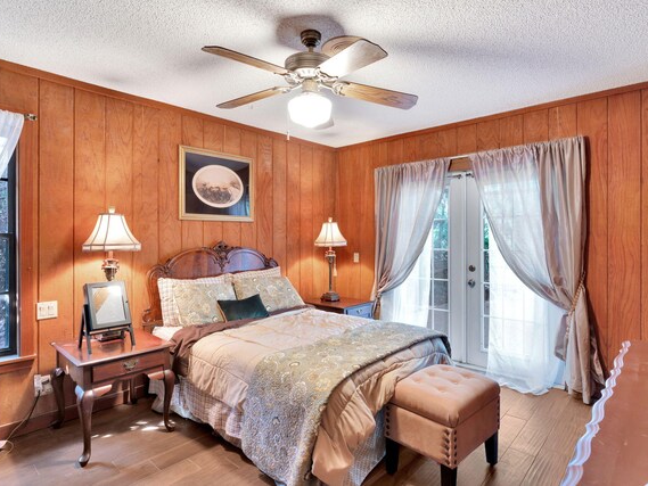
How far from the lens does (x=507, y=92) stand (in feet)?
10.2

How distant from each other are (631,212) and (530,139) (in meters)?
1.00

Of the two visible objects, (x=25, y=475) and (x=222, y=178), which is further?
(x=222, y=178)

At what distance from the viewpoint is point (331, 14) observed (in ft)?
6.71

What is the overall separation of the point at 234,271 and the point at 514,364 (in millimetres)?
2787

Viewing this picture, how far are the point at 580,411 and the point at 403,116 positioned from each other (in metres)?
2.89

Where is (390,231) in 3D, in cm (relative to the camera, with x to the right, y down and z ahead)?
(74, -13, 434)

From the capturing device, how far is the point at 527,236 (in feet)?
11.2

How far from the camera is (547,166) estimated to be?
10.8ft

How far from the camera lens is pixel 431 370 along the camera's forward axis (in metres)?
2.40

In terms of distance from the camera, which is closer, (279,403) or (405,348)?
(279,403)

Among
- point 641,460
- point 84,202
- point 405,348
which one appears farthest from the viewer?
point 84,202

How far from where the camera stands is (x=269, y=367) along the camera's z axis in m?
2.21

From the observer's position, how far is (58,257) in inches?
112

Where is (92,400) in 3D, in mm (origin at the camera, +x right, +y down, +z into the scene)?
(-1386, 943, 2341)

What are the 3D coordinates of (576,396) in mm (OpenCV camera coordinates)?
(2100, 1277, 3187)

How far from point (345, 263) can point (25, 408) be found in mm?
3325

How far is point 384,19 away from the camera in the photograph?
209 cm

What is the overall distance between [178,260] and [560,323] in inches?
132

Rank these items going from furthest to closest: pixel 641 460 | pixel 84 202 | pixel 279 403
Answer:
pixel 84 202 > pixel 279 403 > pixel 641 460

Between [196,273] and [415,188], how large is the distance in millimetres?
2392

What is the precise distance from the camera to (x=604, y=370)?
3.08 m

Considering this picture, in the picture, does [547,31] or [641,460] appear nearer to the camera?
[641,460]
